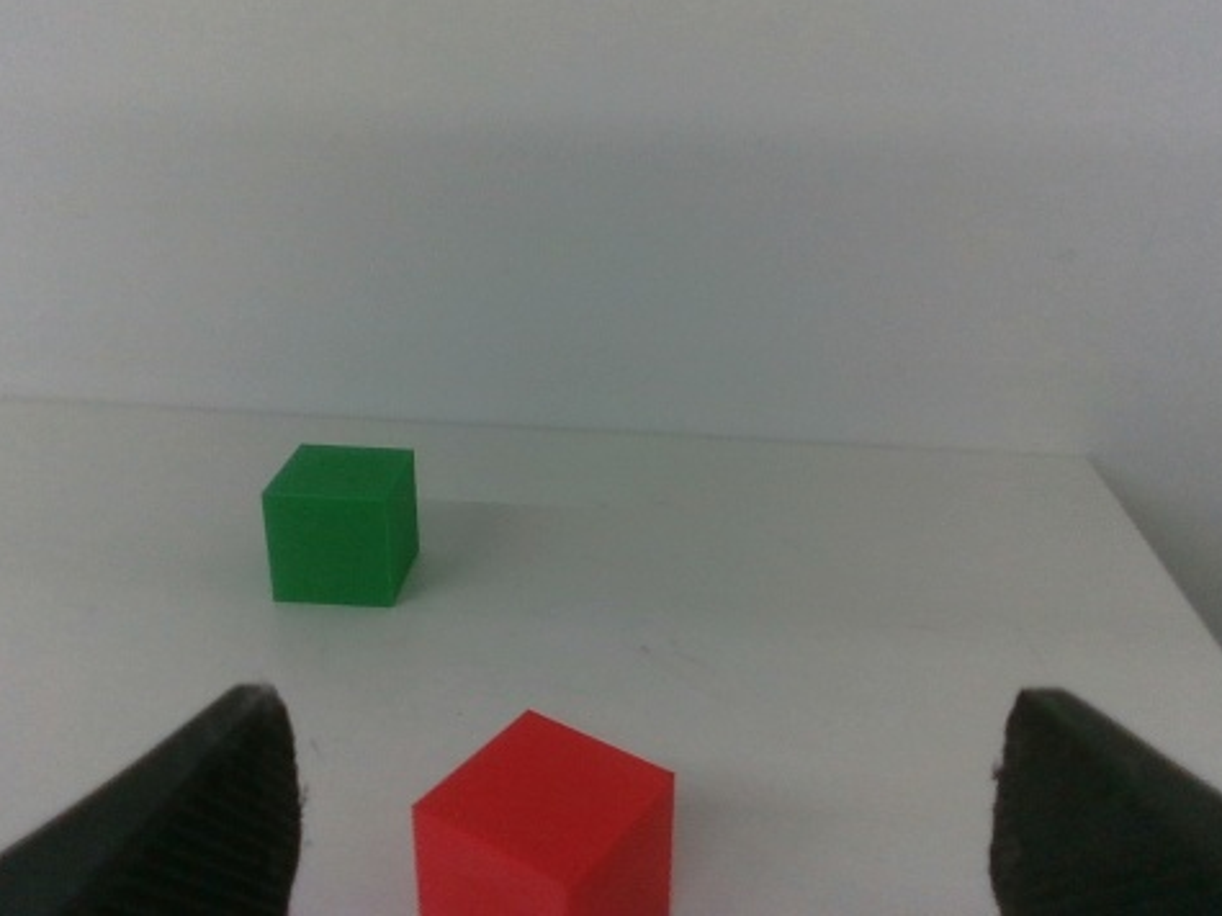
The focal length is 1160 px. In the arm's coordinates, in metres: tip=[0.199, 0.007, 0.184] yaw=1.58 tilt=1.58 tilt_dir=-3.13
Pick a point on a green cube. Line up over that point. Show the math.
Green cube: at (338, 526)
Spot straight below the gripper: below the picture
Offset right in the picture ≈ -0.108 m
Offset up in the picture ≈ 0.325 m
Picture right, in the arm's axes = (cos(yaw), sin(yaw)) = (cos(1.58), sin(1.58)) = (-0.009, 1.000)
Picture up, in the arm's axes = (-sin(yaw), cos(yaw)) = (-1.000, -0.009)
Move = offset right × picture right + offset up × picture up = -0.108 × (-0.009, 1.000) + 0.325 × (-1.000, -0.009) = (-0.324, -0.111) m
Target = tip + move = (0.199, 0.007) + (-0.324, -0.111) = (-0.125, -0.104) m
Distance to move = √((-0.324)² + (-0.111)²) = 0.342 m
Lined up to begin with (within 0.02 m)? 0.342 ≥ 0.02, so no
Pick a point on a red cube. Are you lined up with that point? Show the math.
Red cube: at (544, 819)
Spot straight below the gripper: below the picture
Offset right in the picture ≈ -0.018 m
Offset up in the picture ≈ 0.135 m
Picture right, in the arm's axes = (cos(yaw), sin(yaw)) = (cos(1.58), sin(1.58)) = (-0.009, 1.000)
Picture up, in the arm's axes = (-sin(yaw), cos(yaw)) = (-1.000, -0.009)
Move = offset right × picture right + offset up × picture up = -0.018 × (-0.009, 1.000) + 0.135 × (-1.000, -0.009) = (-0.135, -0.019) m
Target = tip + move = (0.199, 0.007) + (-0.135, -0.019) = (0.064, -0.012) m
Distance to move = √((-0.135)² + (-0.019)²) = 0.136 m
Lined up (within 0.02 m)? 0.136 ≥ 0.02, so no
